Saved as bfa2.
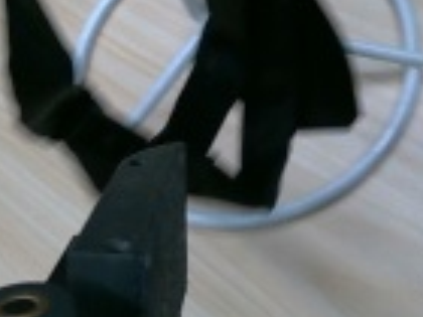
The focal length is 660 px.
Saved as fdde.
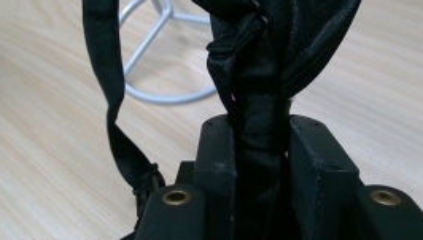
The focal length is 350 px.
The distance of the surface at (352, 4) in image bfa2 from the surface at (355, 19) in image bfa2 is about 8 millimetres.
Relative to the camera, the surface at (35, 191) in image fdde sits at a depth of 267 millimetres.
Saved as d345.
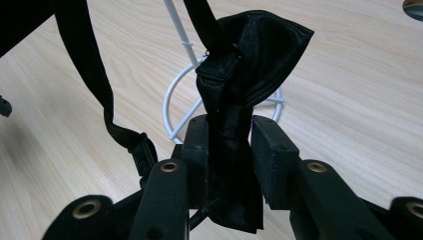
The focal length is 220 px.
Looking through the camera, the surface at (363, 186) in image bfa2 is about 224 millimetres away.
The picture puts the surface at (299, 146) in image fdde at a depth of 85 millimetres.
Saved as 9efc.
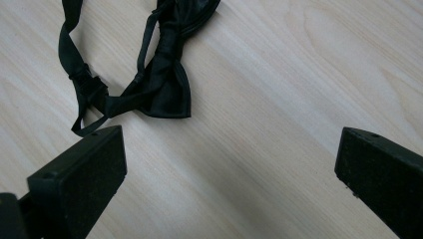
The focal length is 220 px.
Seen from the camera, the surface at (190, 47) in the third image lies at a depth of 183 millimetres.
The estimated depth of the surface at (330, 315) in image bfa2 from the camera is 209 millimetres.
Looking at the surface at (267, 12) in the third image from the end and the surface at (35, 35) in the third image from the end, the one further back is the surface at (35, 35) in the third image from the end.
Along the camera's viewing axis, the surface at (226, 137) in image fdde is 91 millimetres out.
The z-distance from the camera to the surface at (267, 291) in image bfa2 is 218 millimetres.
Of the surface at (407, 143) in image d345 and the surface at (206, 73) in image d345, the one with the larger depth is the surface at (407, 143) in image d345.
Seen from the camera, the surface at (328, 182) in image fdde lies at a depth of 72 millimetres.
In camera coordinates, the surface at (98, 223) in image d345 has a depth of 52 millimetres.
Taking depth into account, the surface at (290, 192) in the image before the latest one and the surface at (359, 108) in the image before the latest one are 186 millimetres apart.
